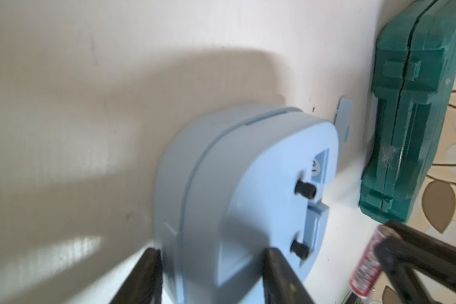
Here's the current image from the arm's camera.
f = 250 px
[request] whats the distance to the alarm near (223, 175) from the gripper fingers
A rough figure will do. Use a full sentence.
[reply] From the end effector fingertips to the alarm near (223, 175) it is 0.04 meters.
